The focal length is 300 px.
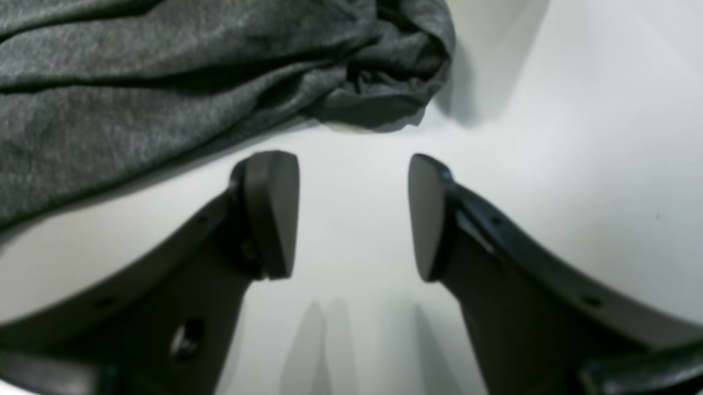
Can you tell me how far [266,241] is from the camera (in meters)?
0.086

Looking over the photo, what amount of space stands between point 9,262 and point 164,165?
0.094 meters

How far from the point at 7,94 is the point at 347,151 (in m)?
0.211

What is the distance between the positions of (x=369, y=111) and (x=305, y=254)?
109 mm

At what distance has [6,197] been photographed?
16.8 cm

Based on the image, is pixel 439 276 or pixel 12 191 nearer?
pixel 439 276

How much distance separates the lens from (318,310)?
17.4cm

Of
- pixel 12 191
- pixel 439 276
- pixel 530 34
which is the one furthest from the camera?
pixel 530 34

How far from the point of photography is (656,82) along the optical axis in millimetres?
263

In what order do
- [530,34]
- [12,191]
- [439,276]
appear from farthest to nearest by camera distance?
[530,34] > [12,191] > [439,276]

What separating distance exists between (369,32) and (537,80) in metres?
0.145

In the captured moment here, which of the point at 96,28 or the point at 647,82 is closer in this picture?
the point at 96,28

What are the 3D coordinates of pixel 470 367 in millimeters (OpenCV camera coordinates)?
(69, 100, 176)

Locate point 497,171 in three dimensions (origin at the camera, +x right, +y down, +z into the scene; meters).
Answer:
(0.103, -0.019, 0.215)

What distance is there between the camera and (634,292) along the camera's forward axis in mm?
204

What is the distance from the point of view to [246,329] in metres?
0.167

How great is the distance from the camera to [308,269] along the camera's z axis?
18.0 centimetres

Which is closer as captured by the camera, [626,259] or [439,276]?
[439,276]

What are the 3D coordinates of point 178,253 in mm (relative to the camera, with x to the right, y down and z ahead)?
(-38, 12, 66)

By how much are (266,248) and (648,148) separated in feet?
1.022

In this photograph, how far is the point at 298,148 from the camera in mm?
199

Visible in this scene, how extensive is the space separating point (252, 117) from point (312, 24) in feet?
0.226

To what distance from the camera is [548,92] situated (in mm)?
241
